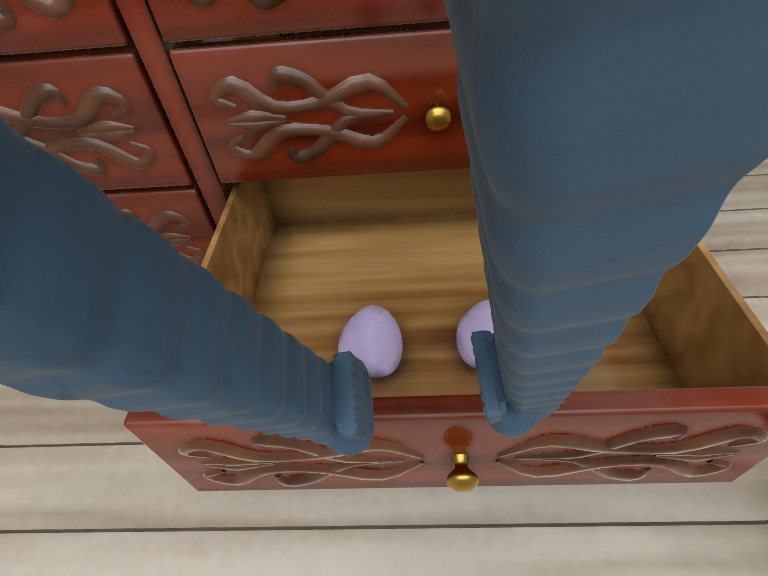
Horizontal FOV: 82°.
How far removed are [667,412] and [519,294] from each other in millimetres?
290

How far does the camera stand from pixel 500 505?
0.444 metres

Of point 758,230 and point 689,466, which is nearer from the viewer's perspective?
point 689,466

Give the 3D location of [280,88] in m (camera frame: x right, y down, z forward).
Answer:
(-0.097, -0.186, 0.412)

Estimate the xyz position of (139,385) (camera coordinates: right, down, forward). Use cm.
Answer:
(-4.6, 1.8, 8.3)

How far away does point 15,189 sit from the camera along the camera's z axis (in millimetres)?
60

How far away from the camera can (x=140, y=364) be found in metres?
0.079

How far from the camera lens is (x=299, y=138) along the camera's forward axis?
1.473 ft

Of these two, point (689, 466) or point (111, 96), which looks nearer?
point (689, 466)

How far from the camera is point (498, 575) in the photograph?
40.5cm

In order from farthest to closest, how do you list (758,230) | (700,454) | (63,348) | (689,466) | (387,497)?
1. (758,230)
2. (387,497)
3. (689,466)
4. (700,454)
5. (63,348)

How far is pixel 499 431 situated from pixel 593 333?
0.141m

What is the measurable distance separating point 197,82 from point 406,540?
1.566 ft

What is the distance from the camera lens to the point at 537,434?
31.1 centimetres

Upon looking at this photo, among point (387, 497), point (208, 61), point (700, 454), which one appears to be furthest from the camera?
point (387, 497)

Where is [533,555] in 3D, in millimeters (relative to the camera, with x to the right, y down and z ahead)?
(140, 250, 413)

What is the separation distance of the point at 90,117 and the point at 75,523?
415mm

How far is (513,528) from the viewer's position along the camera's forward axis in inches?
16.92

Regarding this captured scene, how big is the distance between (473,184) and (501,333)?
3.1 cm

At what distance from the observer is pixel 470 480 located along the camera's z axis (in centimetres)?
32.2

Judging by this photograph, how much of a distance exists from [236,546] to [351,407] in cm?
34.0

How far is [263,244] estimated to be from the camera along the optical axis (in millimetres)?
598

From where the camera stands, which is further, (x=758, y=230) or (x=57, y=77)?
(x=758, y=230)
